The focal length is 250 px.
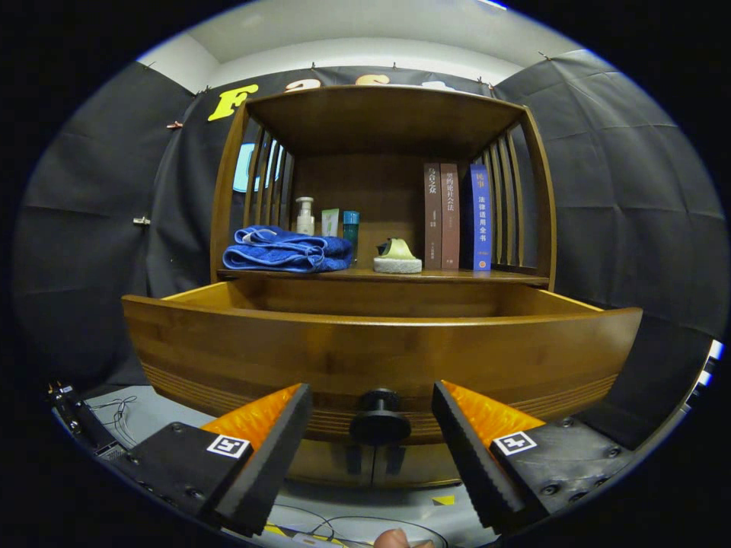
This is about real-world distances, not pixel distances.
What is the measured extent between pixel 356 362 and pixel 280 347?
5.0 cm

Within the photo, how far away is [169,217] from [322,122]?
3.327ft

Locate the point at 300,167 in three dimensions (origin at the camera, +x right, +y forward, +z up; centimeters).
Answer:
(-19.4, 66.1, 36.5)

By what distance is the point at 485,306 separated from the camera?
1.465 ft

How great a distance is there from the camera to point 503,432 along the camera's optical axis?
0.224 feet

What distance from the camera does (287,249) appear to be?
34.4 cm

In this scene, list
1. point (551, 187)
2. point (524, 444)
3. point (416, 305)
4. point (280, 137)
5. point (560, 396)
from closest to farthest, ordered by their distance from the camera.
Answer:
point (524, 444) → point (560, 396) → point (551, 187) → point (416, 305) → point (280, 137)

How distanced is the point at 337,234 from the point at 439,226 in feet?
0.841

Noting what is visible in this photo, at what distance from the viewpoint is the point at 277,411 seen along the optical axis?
0.100 m

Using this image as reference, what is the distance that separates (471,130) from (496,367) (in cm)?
56.4

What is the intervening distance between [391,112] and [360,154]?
25.2 cm

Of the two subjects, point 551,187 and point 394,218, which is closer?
point 551,187

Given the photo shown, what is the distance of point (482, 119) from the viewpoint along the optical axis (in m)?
0.382

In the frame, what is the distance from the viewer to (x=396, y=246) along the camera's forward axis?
14.80 inches

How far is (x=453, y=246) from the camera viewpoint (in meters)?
0.499

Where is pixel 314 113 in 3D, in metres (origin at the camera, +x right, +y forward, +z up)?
(-0.107, 0.403, 0.382)

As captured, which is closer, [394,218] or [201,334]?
[201,334]

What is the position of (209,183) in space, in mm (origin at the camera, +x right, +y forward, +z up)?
(-746, 943, 504)

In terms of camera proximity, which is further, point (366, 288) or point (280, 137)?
point (280, 137)

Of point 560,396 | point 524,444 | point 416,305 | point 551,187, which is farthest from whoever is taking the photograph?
point 416,305

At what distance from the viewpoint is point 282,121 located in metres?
0.424

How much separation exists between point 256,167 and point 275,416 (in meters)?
0.498

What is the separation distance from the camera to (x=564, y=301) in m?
0.240
